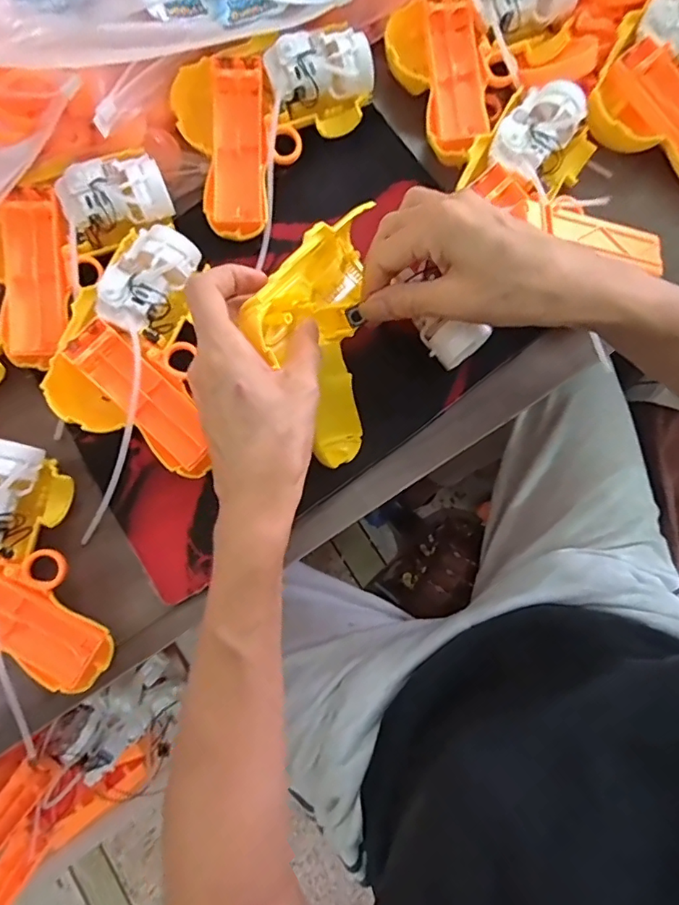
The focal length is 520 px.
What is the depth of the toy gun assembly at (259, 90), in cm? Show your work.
Edges: (256, 39), (254, 237)
True size ≈ 13.7 cm
Size in the image = sqrt((256 - 254)^2 + (237 - 39)^2) = 198 px
Depth = focal length * true size / size in the image = 520 * 13.7 / 198 = 36.0 cm
